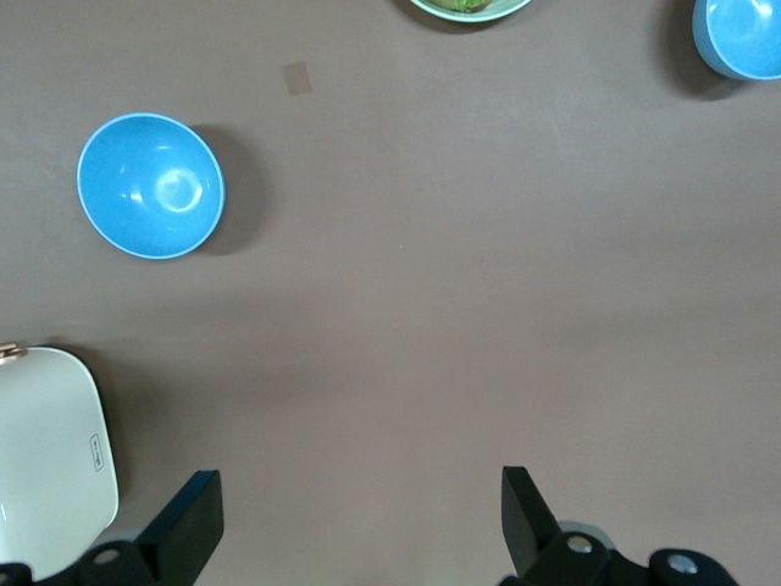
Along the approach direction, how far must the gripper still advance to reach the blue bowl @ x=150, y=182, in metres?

Roughly 0.329 metres.

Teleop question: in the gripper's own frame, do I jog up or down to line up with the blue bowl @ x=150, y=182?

Up.

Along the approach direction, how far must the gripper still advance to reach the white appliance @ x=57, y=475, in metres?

Roughly 0.274 metres.

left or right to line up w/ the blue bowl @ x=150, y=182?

Left.

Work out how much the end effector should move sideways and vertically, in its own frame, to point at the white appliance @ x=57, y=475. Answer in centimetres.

Left 31.2 centimetres, down 13.2 centimetres.

